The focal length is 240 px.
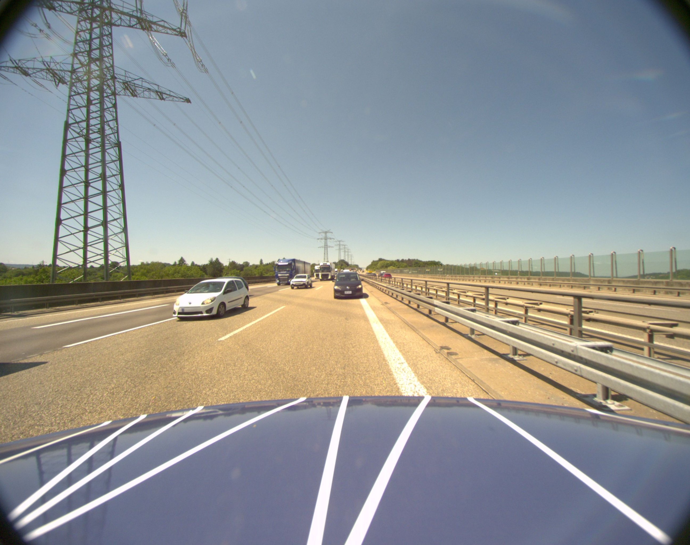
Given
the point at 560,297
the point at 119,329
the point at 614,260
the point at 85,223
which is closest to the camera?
the point at 119,329

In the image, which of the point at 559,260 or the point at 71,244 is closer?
the point at 559,260

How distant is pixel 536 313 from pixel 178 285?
27.4 meters

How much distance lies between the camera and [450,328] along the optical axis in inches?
240

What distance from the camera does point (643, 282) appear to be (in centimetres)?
1968

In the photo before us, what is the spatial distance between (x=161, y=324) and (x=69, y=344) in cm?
238

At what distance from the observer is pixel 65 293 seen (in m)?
14.2

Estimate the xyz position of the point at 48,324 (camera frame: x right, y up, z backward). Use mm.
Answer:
(-11956, -1964, -9733)

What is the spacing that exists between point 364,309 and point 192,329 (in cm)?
665

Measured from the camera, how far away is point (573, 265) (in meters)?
25.8

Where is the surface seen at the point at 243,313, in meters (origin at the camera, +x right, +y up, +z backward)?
(-4.69, -1.72, -11.00)

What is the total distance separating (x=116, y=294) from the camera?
52.9 ft

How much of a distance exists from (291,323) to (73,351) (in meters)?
5.28

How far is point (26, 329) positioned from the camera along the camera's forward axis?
8.86m

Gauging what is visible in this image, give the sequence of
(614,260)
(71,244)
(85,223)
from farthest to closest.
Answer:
1. (85,223)
2. (71,244)
3. (614,260)

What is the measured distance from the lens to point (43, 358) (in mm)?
5417

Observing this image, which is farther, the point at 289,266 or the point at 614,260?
the point at 289,266

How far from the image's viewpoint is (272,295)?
63.7 feet

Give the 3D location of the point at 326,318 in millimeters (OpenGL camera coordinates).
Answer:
(-738, -1609, -8905)

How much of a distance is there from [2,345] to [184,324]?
13.8ft

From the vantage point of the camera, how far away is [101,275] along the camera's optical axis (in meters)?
37.1

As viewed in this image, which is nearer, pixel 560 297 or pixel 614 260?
pixel 560 297

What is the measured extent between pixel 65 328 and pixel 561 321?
15.6 metres
